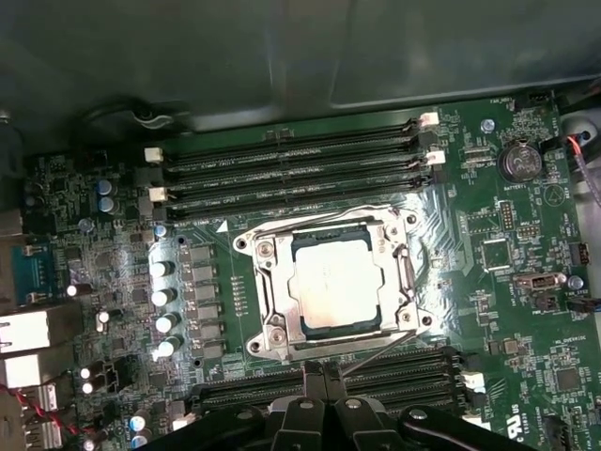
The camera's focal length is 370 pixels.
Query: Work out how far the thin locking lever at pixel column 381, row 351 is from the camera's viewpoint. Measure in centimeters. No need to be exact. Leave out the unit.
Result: 20
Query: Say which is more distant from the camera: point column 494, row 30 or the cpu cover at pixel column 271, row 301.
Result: cpu cover at pixel column 271, row 301
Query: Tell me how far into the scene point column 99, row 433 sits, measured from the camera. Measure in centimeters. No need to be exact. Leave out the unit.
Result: 19
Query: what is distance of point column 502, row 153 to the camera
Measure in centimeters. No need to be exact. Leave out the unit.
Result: 21
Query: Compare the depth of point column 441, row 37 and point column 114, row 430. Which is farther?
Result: point column 114, row 430
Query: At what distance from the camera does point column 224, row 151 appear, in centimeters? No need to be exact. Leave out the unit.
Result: 20
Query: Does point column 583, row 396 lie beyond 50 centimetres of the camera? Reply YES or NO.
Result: NO
